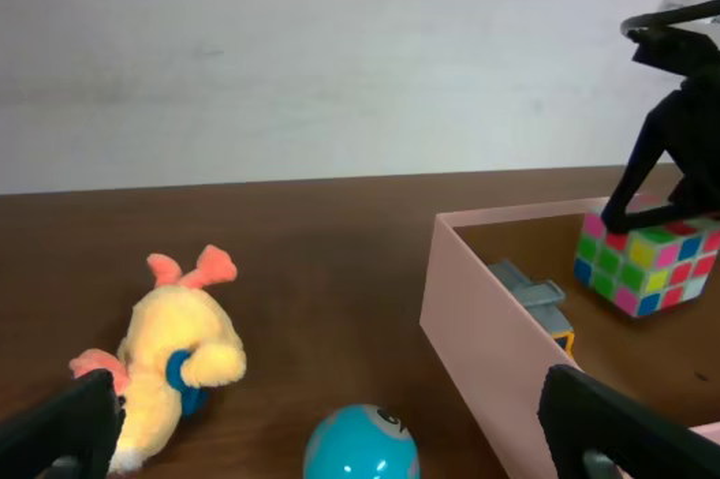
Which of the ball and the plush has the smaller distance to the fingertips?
The ball.

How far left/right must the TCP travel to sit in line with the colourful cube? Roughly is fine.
197 mm right.

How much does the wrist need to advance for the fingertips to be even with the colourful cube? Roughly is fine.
About 169 mm.

